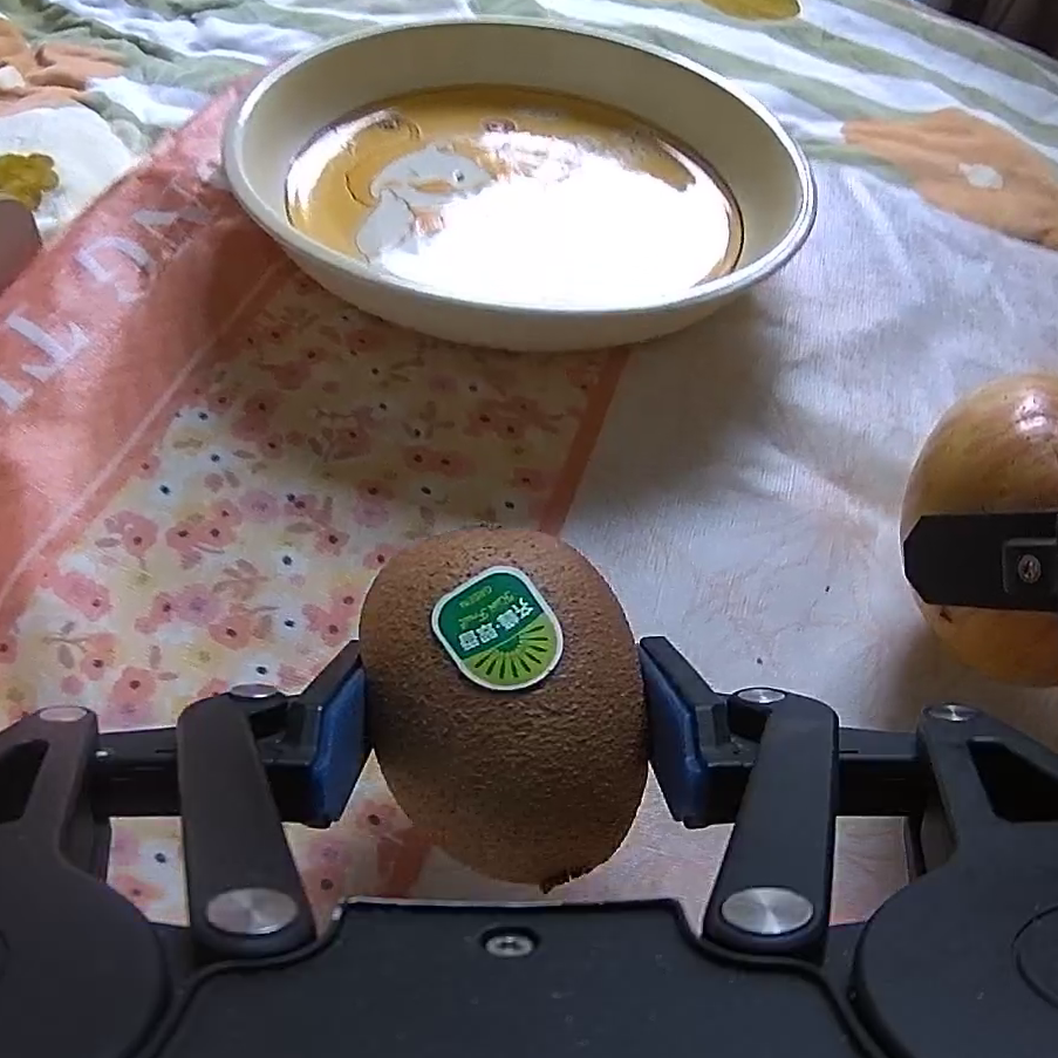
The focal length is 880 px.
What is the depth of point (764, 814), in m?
0.08
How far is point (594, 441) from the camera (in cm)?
23.7
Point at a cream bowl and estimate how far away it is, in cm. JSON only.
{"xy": [354, 73], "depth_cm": 32.1}
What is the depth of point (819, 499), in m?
0.23
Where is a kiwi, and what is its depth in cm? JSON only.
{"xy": [498, 649], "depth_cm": 12.6}
